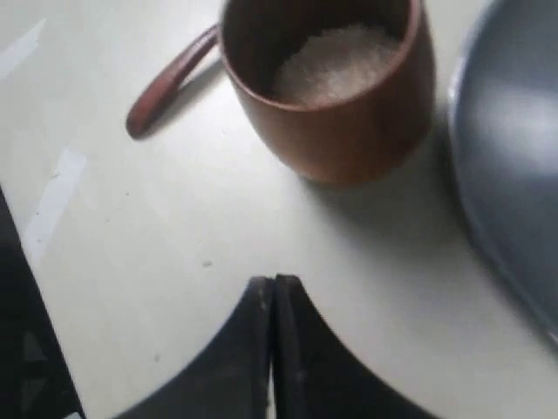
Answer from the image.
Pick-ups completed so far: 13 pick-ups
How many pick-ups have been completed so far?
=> 13 pick-ups
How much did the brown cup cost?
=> I can't tell its price from the photo.
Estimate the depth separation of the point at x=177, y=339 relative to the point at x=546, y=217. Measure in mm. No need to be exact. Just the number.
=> 31
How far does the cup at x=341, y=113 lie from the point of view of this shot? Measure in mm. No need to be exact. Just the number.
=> 127
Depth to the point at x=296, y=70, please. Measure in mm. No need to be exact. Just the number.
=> 186
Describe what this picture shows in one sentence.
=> A brown cup with a handle, holding pale grains, sits on a light surface near a dark grey round dish, with black gripper fingers at the bottom edge.
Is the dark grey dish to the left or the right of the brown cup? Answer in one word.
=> Right
